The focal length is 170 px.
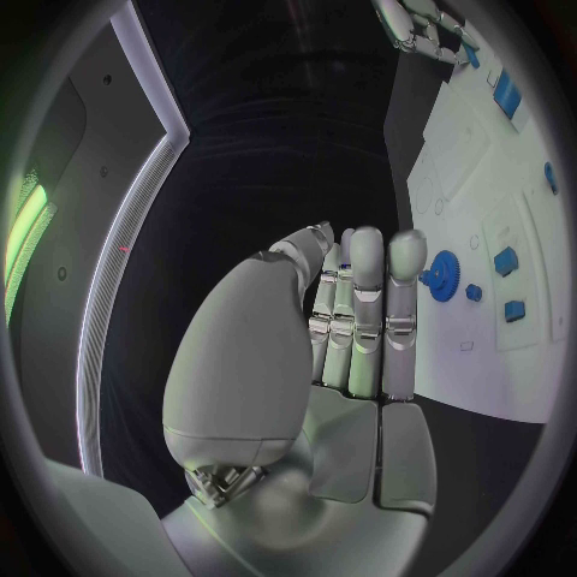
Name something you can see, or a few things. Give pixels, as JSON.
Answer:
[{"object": "gear", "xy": [446, 274]}]

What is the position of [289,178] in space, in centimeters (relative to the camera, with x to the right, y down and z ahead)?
(-1.1, -46.5, 78.7)

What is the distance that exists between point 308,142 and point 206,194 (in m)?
0.694

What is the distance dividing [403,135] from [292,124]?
0.780 m

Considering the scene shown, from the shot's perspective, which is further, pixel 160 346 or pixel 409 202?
pixel 160 346

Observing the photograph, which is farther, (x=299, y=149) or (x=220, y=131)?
(x=220, y=131)

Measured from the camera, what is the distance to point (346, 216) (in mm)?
672

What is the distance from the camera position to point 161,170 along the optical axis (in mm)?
1157

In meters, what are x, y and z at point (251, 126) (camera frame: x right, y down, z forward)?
(-0.290, -0.956, 0.961)

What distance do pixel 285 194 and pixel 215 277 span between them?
475 mm

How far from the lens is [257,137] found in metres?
0.934

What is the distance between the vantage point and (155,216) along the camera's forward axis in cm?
103.6

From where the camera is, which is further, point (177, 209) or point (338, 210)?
point (177, 209)

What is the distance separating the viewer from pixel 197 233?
33.46 inches

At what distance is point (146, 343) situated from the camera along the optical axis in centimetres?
75.7

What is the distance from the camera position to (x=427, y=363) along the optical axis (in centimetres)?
21.4

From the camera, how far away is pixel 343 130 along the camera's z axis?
776 millimetres

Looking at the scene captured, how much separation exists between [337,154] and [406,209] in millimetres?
598
